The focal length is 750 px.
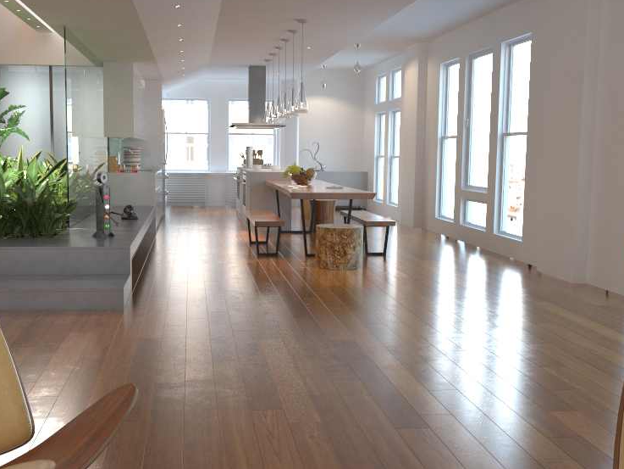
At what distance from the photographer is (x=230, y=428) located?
3.04 metres

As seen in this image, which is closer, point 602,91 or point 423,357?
point 423,357

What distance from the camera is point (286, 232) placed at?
10.3 metres

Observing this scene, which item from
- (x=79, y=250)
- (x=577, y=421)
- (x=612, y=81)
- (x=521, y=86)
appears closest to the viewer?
(x=577, y=421)

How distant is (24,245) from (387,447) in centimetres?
388

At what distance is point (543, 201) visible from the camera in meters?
7.22

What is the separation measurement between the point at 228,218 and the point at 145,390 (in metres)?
9.01

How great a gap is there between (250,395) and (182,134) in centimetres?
1217

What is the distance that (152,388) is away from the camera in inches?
138

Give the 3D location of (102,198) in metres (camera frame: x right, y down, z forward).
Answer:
(-1.80, -0.31, 6.35)

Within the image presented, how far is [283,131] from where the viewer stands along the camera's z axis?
49.9 feet

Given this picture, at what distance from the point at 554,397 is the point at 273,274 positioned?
11.9ft

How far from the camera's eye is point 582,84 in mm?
6516

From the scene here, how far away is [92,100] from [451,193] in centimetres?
484

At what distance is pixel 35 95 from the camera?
10.3 m

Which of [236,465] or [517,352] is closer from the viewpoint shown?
[236,465]

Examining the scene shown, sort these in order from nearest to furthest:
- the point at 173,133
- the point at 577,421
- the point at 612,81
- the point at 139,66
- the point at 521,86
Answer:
1. the point at 577,421
2. the point at 612,81
3. the point at 521,86
4. the point at 139,66
5. the point at 173,133

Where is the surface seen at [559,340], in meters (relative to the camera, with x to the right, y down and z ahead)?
(1.49, 0.64, 4.64)

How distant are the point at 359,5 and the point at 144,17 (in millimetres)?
2102

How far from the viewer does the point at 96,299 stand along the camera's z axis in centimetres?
521

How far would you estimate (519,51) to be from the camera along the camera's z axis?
8.28 meters

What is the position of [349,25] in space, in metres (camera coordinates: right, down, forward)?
(0.41, -2.34, 8.43)

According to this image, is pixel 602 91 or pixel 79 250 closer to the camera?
pixel 79 250
